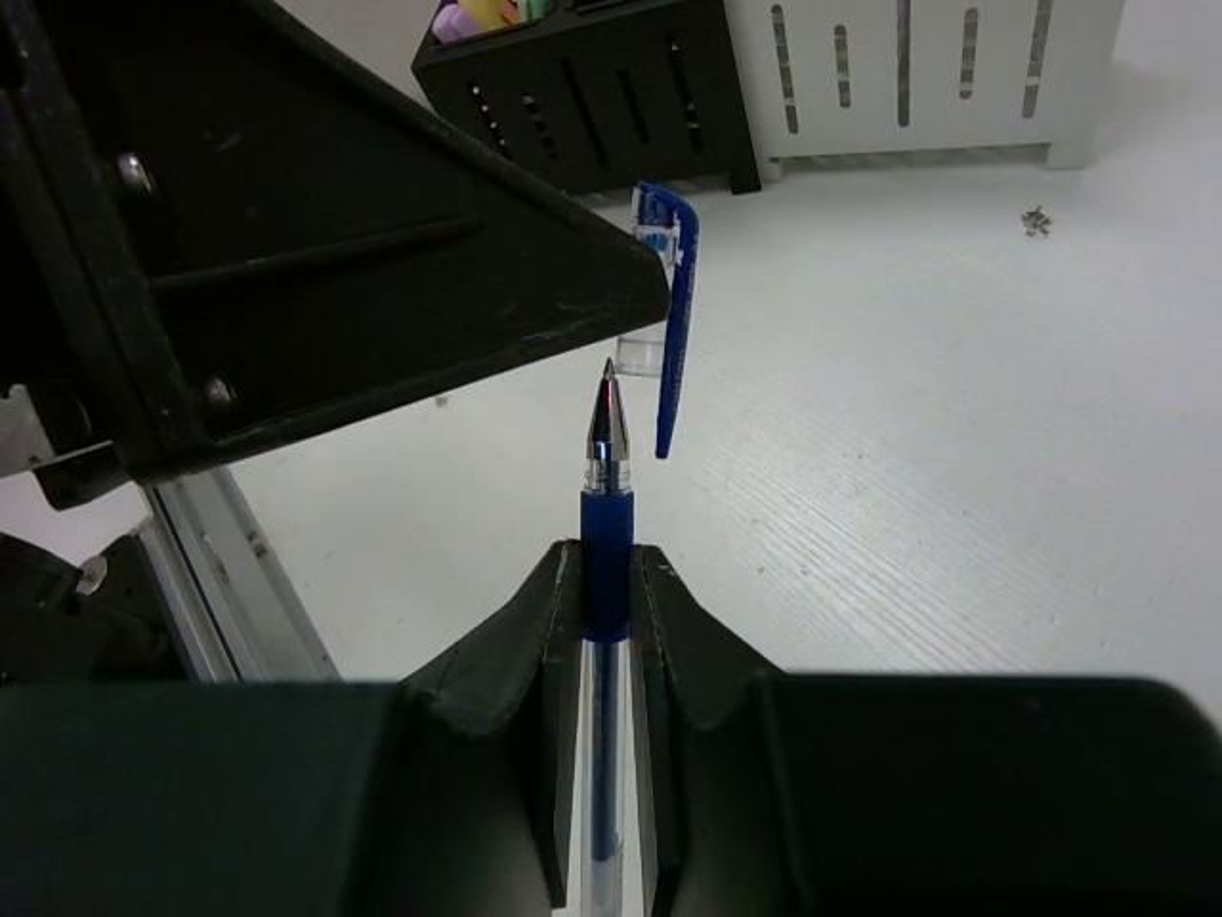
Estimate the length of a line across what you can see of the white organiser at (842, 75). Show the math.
Physical span ~ 18.0 cm
Edge pixels: (743, 87), (1104, 87)
Apparent span = 1104 - 743 = 361 px
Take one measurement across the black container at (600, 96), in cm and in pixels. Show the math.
Physical span ~ 18.8 cm
Edge pixels: (428, 96), (741, 96)
Apparent span = 741 - 428 = 313 px
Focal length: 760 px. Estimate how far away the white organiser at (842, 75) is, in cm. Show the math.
Depth = focal length * physical span / apparent span = 760 * 18.0 / 361 = 37.9 cm
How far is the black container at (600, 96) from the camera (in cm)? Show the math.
Depth = focal length * physical span / apparent span = 760 * 18.8 / 313 = 45.6 cm
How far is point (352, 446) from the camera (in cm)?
48.3
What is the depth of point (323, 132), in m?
0.108
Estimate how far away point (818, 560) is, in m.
0.346
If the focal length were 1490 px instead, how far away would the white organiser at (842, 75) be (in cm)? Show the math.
Depth = focal length * physical span / apparent span = 1490 * 18.0 / 361 = 74.3 cm
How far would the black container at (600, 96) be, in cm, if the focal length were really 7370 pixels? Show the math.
Depth = focal length * physical span / apparent span = 7370 * 18.8 / 313 = 442.7 cm
